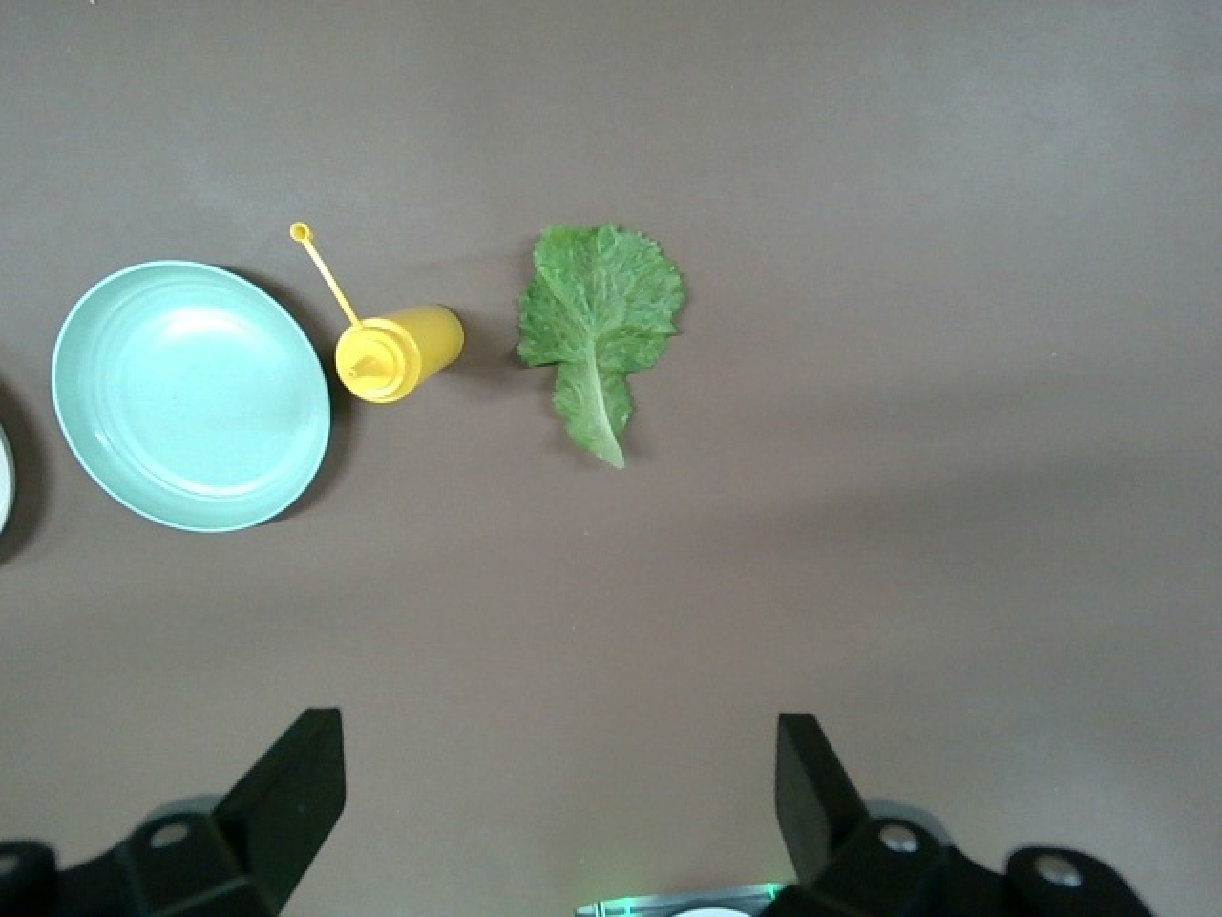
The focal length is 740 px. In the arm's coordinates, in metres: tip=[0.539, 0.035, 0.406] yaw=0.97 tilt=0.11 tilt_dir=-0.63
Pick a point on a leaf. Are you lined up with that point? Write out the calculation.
Leaf: pixel (600, 304)
Where the gripper would land: (597, 430)
Error right in the picture: about 0.004 m
Error up in the picture: about 0.088 m
Picture right, in the arm's axes = (cos(yaw), sin(yaw)) = (cos(0.97), sin(0.97)) = (0.565, 0.825)
Picture up, in the arm's axes = (-sin(yaw), cos(yaw)) = (-0.825, 0.565)
Move = error right * picture right + error up * picture up = 0.004 * (0.565, 0.825) + 0.088 * (-0.825, 0.565) = (-0.070, 0.053) m
New position = tip + move = (0.539, 0.035) + (-0.070, 0.053) = (0.469, 0.088) m
Distance to move = sqrt((-0.070)^2 + 0.053^2) = 0.088 m
Lined up (within 0.02 m)? 0.088 >= 0.02, so no
